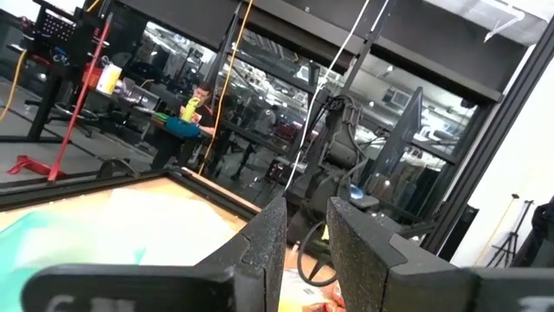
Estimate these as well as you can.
Q: Could you estimate how far point (378, 81) is from the camera?
A: 3.6 m
Q: Could you estimate how far point (151, 103) is from the camera?
A: 2.2 m
Q: Could you estimate how far point (61, 41) is from the camera?
A: 1.9 m
Q: Could you estimate how far point (200, 68) is from the camera?
A: 3.5 m
Q: Could you estimate how far point (397, 53) is from the camera?
A: 3.2 m
